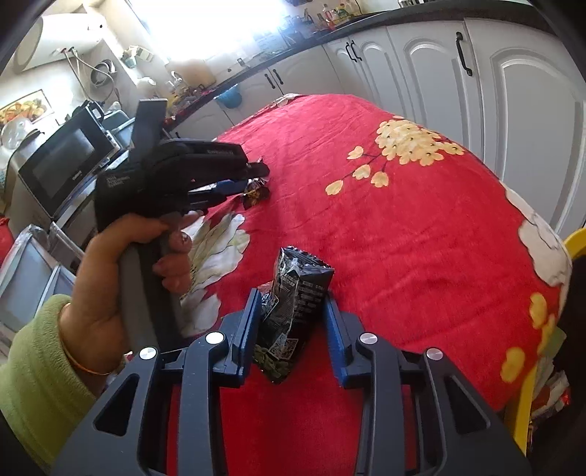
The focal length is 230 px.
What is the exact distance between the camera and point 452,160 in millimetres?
127

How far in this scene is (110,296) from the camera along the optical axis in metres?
0.10

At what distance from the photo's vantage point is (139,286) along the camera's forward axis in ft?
0.39

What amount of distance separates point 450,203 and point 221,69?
2203 mm

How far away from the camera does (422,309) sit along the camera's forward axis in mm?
94

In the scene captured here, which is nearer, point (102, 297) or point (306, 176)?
point (102, 297)

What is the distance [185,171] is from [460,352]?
0.19 meters

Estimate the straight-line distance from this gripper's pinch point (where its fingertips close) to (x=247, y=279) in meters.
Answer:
0.05

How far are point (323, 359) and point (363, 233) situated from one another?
83 mm

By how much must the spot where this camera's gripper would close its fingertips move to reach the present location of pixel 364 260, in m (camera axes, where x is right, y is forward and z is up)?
(0.043, 0.001, 0.024)

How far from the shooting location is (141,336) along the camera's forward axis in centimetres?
10.9

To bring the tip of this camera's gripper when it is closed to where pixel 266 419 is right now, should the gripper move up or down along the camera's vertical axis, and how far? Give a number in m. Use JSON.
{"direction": "down", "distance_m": 0.059}

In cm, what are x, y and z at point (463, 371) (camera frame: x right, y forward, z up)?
(7.7, 6.5, -5.9)

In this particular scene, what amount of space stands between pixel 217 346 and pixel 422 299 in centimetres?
9.8

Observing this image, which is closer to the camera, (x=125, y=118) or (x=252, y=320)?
(x=252, y=320)

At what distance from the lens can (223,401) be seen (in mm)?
106

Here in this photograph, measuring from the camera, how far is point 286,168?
24.4 centimetres

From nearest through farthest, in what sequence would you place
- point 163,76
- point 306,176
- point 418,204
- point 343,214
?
1. point 418,204
2. point 343,214
3. point 306,176
4. point 163,76

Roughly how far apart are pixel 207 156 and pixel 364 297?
5.48 inches

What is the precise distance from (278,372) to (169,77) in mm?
2037

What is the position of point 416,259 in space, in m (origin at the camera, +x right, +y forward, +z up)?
(0.070, 0.111, -0.011)

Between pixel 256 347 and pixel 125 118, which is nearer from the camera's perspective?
pixel 256 347

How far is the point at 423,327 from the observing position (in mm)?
88

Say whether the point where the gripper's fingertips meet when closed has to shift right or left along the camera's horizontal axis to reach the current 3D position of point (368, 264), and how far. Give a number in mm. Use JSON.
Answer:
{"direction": "right", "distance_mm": 44}

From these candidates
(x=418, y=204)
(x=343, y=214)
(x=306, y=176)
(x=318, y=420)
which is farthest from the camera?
(x=306, y=176)

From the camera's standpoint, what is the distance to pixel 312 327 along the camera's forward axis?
0.11 meters

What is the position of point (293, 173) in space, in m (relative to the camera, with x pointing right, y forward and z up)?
(0.002, 0.230, 0.070)
